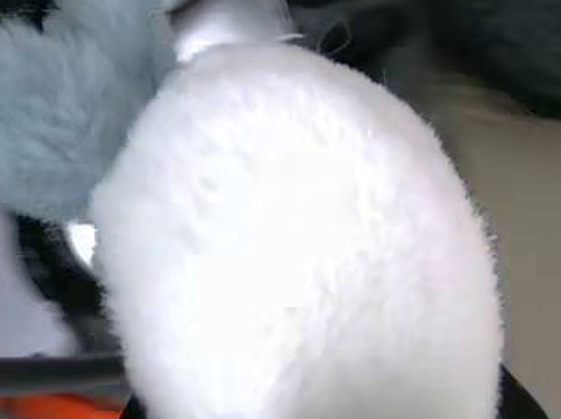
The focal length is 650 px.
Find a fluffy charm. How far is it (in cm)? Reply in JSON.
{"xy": [295, 257], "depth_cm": 5.9}
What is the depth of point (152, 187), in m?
0.062
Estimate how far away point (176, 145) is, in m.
0.060
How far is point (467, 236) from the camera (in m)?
0.063
